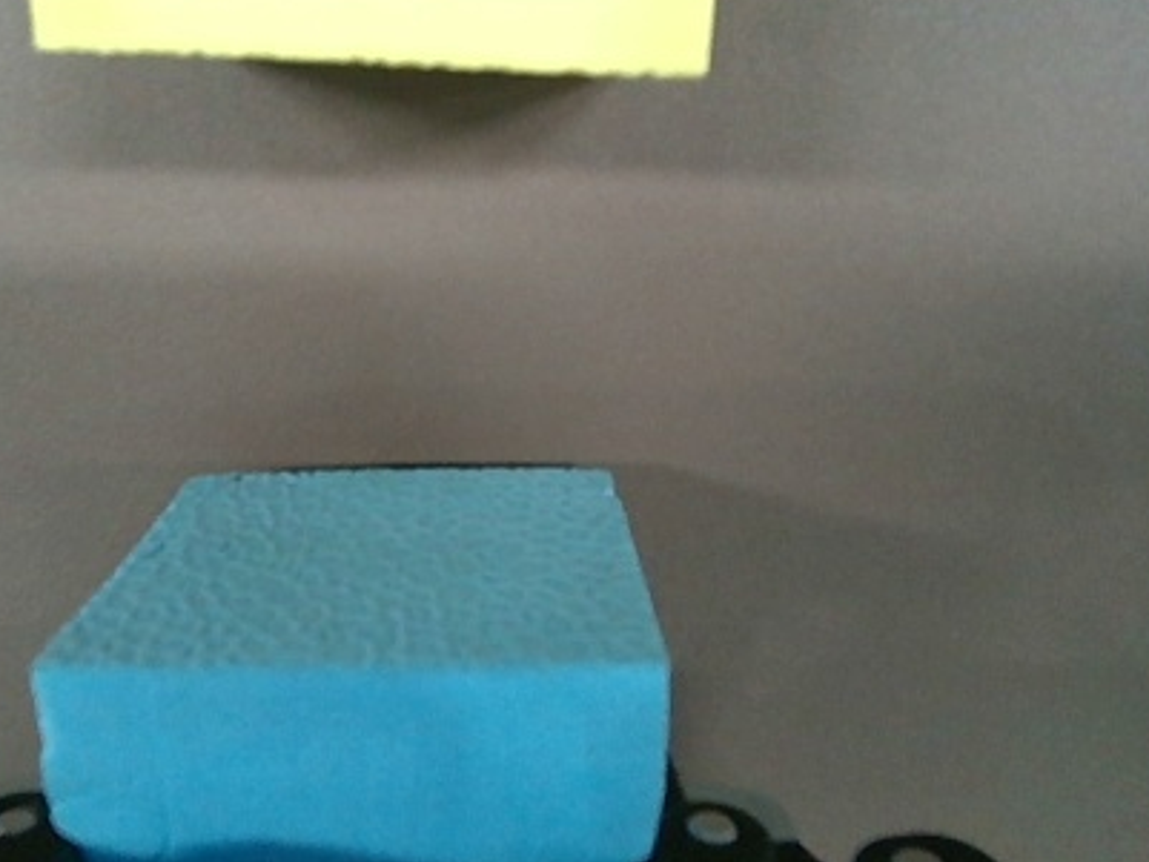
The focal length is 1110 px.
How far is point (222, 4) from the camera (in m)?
0.10
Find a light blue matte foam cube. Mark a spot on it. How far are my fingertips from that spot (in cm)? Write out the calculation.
Where the fingertips would meet: pixel (397, 755), depth ≈ 16.4 cm
Light blue matte foam cube: pixel (385, 665), depth ≈ 10.6 cm
Ahead = object depth - fingertip depth = 10.6 - 16.4 = -5.8 cm
Right of the fingertips ≈ 0.2 cm
Down from the fingertips ≈ -3.1 cm
Distance = sqrt(ahead^2 + right^2 + down^2) = sqrt((-5.8)^2 + 0.2^2 + (-3.1)^2) = 6.6 cm
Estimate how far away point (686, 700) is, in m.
0.17
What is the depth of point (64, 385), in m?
0.16
